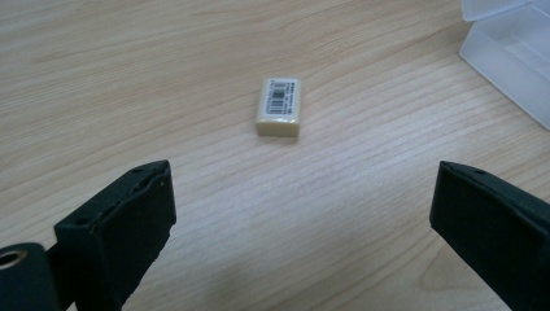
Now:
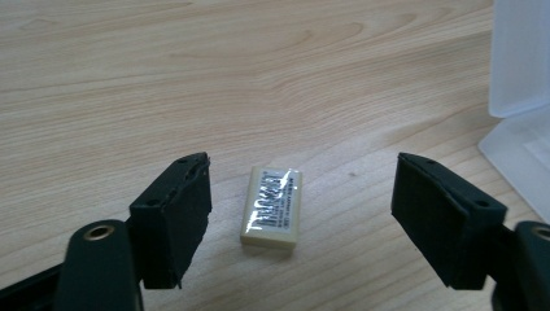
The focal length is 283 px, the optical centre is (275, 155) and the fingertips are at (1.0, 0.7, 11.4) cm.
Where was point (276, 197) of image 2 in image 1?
[281, 95]
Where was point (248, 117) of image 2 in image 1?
[258, 51]
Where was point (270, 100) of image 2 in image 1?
[276, 38]
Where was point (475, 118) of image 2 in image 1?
[458, 33]
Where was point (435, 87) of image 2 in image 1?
[421, 13]
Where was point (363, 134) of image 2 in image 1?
[356, 54]
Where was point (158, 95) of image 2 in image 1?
[185, 44]
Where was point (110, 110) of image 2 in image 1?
[151, 58]
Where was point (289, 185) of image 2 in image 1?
[291, 87]
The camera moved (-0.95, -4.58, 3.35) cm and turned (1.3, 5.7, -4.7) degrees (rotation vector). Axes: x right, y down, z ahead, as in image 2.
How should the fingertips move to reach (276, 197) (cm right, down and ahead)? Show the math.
In image 1: (281, 95)
Lens distortion: small
Without the rotation = (281, 95) rotated by (-1.3, -5.7, 4.7) degrees = (257, 101)
Parallax in y = 101 - 197 = -96 px
Pixels from centre = 101 - 155 = -54 px
Depth = (focal length * move down - pixels from centre * move ahead) / parallax = (283 * (-4.58) - (-54) * 3.35) / (-96) = (-1296.14 - (-180.9)) / (-96) = -1115.24 / (-96) = 11.6 cm
Right of the camera = (x - centre x) * depth / focal length = (276 - 275) * 11.6 / 283 = 0.0 cm
Down from the camera = (y - centre y) * depth / focal length = (197 - 155) * 11.6 / 283 = 1.7 cm
From the fingertips = (right, down, depth) - fingertips = (0.0, 1.7, 11.6) - (1.0, 0.7, 11.4) = (-1.0, 1.0, 0.2) cm
Between the fingers? maybe
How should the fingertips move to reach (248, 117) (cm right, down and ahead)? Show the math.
In image 1: (258, 51)
Lens distortion: small
Without the rotation = (258, 51) rotated by (-1.3, -5.7, 4.7) degrees = (238, 55)
Parallax in y = 55 - 117 = -62 px
Pixels from centre = 55 - 155 = -100 px
Depth = (focal length * move down - pixels from centre * move ahead) / parallax = (283 * (-4.58) - (-100) * 3.35) / (-62) = (-1296.14 - (-335)) / (-62) = -961.14 / (-62) = 15.5 cm
Right of the camera = (x - centre x) * depth / focal length = (248 - 275) * 15.5 / 283 = -1.5 cm
Down from the camera = (y - centre y) * depth / focal length = (117 - 155) * 15.5 / 283 = -2.1 cm
From the fingertips = (right, down, depth) - fingertips = (-1.5, -2.1, 15.5) - (1.0, 0.7, 11.4) = (-2.5, -2.8, 4.1) cm
Between the fingers? no
